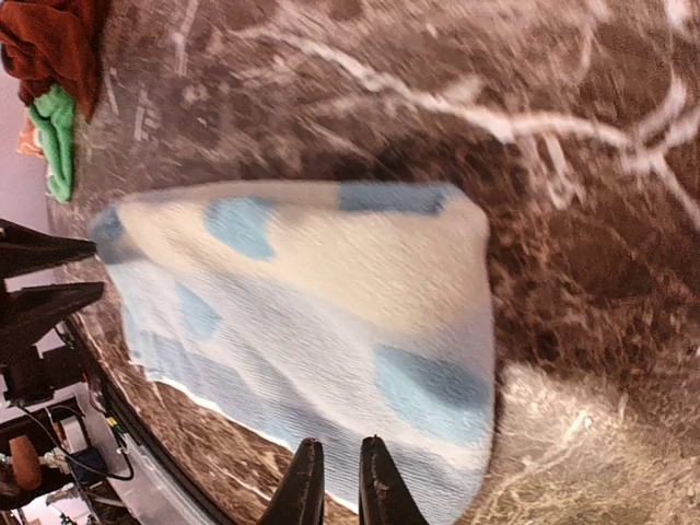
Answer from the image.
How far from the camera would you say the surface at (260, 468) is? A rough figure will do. 219 mm.
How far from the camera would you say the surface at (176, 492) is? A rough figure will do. 341 mm.
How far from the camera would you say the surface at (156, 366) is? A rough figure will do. 245 mm.
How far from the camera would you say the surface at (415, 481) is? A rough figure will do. 132 mm.
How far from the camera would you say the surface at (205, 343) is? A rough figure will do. 191 mm.
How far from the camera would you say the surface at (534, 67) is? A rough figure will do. 90 mm.
